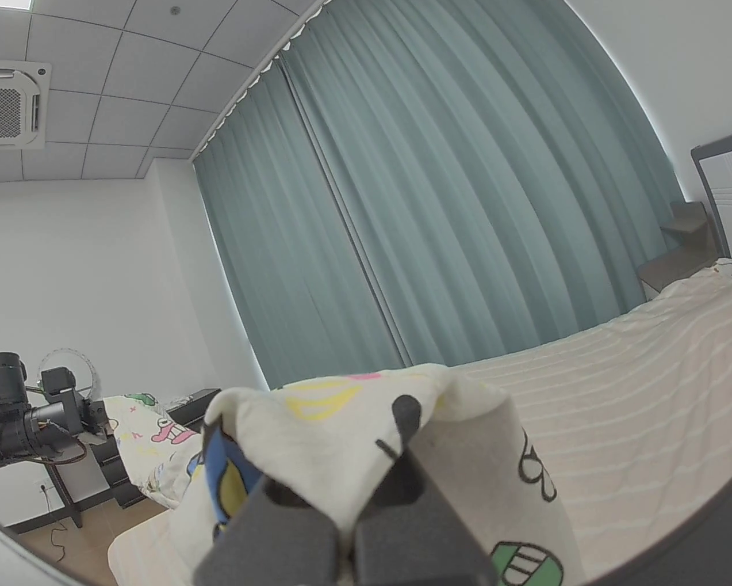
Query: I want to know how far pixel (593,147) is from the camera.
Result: ~1092 millimeters.
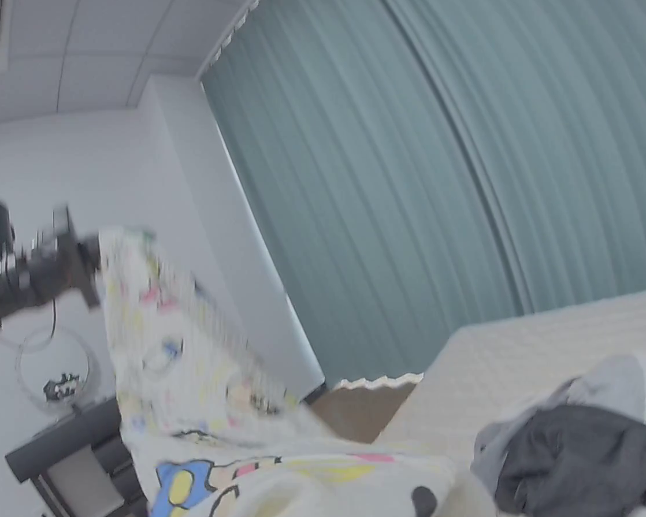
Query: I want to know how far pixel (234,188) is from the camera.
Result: ~2332 millimeters.
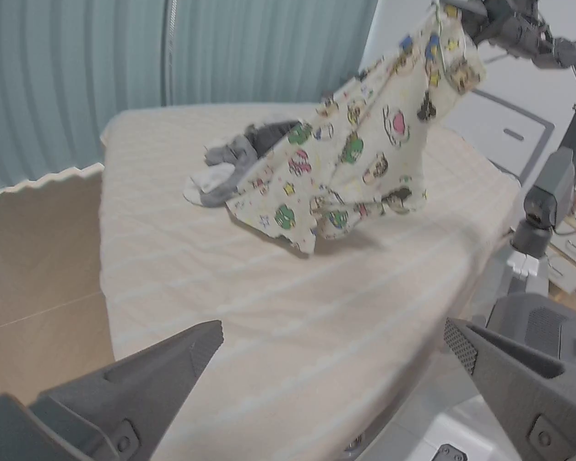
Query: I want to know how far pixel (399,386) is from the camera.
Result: ~295 millimeters.
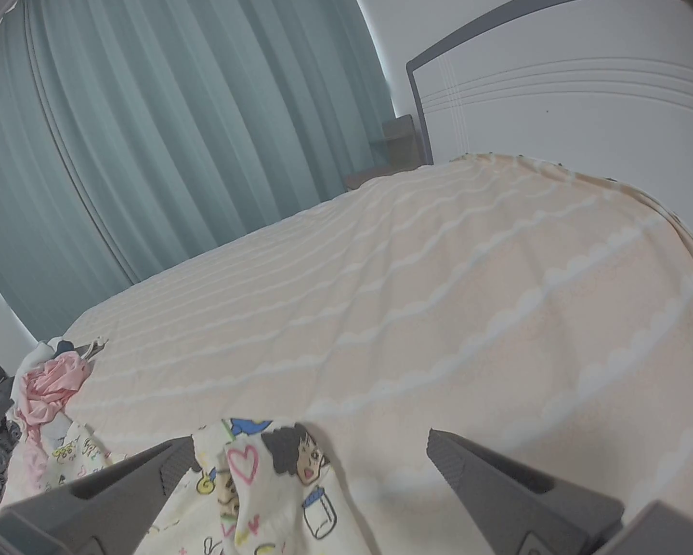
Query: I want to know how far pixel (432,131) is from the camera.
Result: ~896 millimeters.
